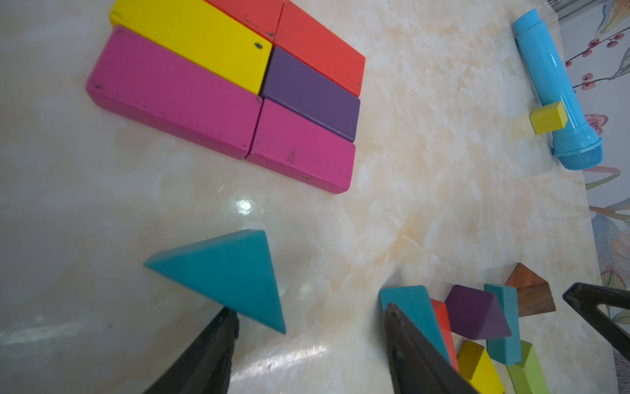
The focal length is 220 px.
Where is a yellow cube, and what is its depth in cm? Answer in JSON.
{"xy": [550, 118], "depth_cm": 31.2}
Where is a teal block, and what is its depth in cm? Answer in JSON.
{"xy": [504, 348], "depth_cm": 19.2}
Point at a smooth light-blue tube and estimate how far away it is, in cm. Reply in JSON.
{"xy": [539, 43], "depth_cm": 31.5}
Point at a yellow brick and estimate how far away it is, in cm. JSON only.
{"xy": [189, 26], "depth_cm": 9.6}
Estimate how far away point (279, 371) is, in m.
0.112
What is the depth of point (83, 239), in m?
0.083
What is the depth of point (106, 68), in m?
0.081
